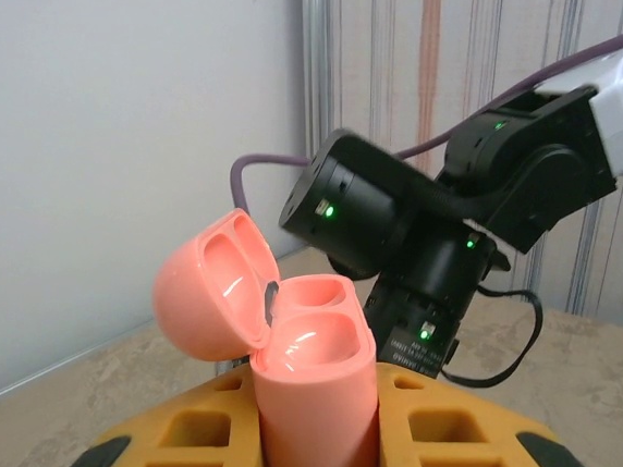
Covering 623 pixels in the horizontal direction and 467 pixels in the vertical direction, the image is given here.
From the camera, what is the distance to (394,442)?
6.0cm

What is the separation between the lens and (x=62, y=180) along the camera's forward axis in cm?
62.5

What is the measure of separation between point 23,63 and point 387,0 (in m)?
0.612

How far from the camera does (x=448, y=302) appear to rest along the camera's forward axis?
239 millimetres

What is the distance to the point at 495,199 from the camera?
0.219 meters

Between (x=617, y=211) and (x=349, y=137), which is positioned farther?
(x=617, y=211)

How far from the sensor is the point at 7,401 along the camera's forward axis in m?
0.523

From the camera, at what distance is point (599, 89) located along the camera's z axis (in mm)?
214

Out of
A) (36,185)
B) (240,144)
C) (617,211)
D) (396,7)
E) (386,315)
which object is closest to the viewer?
(386,315)

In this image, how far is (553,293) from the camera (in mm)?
744

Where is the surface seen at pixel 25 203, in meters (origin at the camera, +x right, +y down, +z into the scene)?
(-0.401, -0.043, 0.594)

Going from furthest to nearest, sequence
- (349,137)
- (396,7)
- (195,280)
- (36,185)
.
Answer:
(396,7), (36,185), (349,137), (195,280)

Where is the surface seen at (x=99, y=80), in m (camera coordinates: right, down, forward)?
(-0.318, -0.230, 0.633)

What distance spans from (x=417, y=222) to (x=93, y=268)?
607mm

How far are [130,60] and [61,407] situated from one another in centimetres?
50.4

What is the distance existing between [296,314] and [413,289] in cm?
17.5

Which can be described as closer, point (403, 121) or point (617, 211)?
point (617, 211)

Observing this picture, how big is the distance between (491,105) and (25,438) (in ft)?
1.846

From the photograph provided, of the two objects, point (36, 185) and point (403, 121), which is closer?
point (36, 185)

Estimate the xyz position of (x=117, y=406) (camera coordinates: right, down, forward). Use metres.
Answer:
(-0.233, 0.207, 0.508)

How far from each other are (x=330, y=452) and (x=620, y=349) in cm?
67.8

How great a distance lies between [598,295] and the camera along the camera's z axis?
0.701 meters

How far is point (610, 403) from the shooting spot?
0.486 metres
